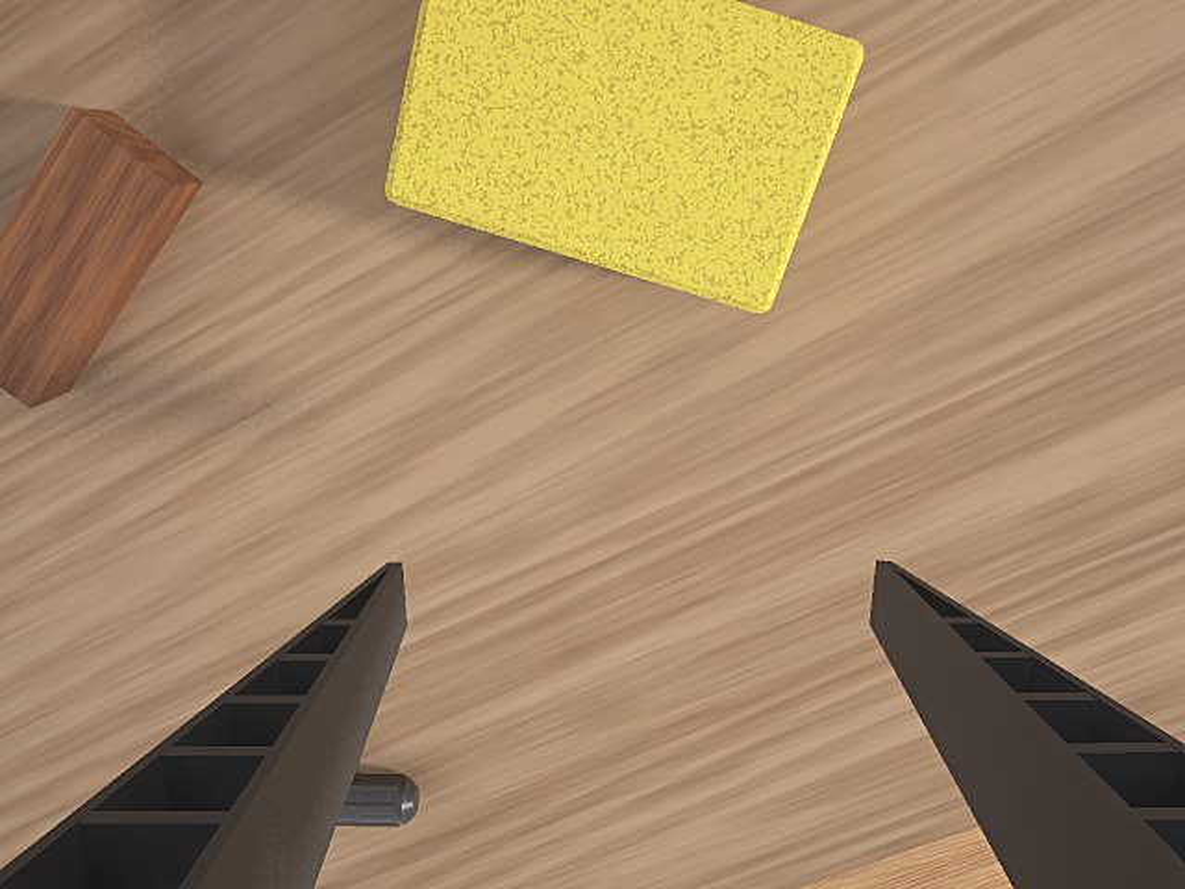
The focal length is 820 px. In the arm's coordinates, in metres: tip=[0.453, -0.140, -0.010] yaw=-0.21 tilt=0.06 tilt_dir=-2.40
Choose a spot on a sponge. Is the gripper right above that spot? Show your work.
Sponge: pixel (624, 132)
Spot straight below the gripper: (633, 460)
Offset right in the picture ≈ -0.003 m
Offset up in the picture ≈ 0.090 m
Picture right, in the arm's axes = (cos(yaw), sin(yaw)) = (cos(-0.21), sin(-0.21)) = (0.978, -0.208)
Picture up, in the arm's axes = (-sin(yaw), cos(yaw)) = (0.208, 0.978)
Move = offset right * picture right + offset up * picture up = -0.003 * (0.978, -0.208) + 0.090 * (0.208, 0.978) = (0.016, 0.089) m
Target = tip + move = (0.453, -0.140) + (0.016, 0.089) = (0.469, -0.051) m
Length of the move = sqrt(0.016^2 + 0.089^2) = 0.090 m
Lined up (within 0.02 m)? 0.090 >= 0.02, so no
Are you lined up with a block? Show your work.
Block: pixel (82, 247)
Spot straight below the gripper: (633, 460)
Offset right in the picture ≈ -0.141 m
Offset up in the picture ≈ 0.064 m
Picture right, in the arm's axes = (cos(yaw), sin(yaw)) = (cos(-0.21), sin(-0.21)) = (0.978, -0.208)
Picture up, in the arm's axes = (-sin(yaw), cos(yaw)) = (0.208, 0.978)
Move = offset right * picture right + offset up * picture up = -0.141 * (0.978, -0.208) + 0.064 * (0.208, 0.978) = (-0.125, 0.092) m
Target = tip + move = (0.453, -0.140) + (-0.125, 0.092) = (0.328, -0.048) m
Length of the move = sqrt((-0.125)^2 + 0.092^2) = 0.155 m
Lined up (within 0.02 m)? 0.155 >= 0.02, so no
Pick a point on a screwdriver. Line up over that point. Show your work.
Screwdriver: pixel (380, 801)
Spot straight below the gripper: (633, 460)
Offset right in the picture ≈ -0.082 m
Offset up in the picture ≈ -0.117 m
Picture right, in the arm's axes = (cos(yaw), sin(yaw)) = (cos(-0.21), sin(-0.21)) = (0.978, -0.208)
Picture up, in the arm's axes = (-sin(yaw), cos(yaw)) = (0.208, 0.978)
Move = offset right * picture right + offset up * picture up = -0.082 * (0.978, -0.208) + (-0.117) * (0.208, 0.978) = (-0.105, -0.097) m
Target = tip + move = (0.453, -0.140) + (-0.105, -0.097) = (0.348, -0.237) m
Length of the move = sqrt((-0.105)^2 + (-0.097)^2) = 0.143 m
Already lined up (within 0.02 m)? 0.143 >= 0.02, so no
